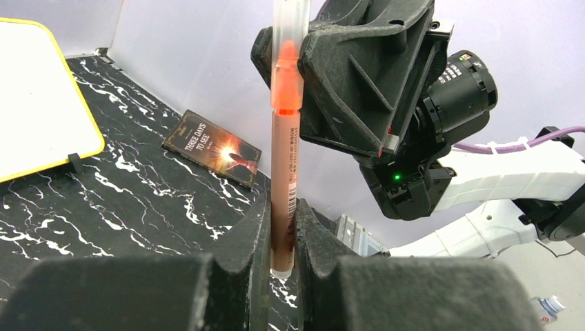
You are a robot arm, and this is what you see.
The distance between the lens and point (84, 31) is 67 centimetres.
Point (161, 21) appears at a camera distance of 69 centimetres.
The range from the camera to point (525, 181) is 32 centimetres.
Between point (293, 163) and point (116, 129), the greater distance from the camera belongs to point (116, 129).
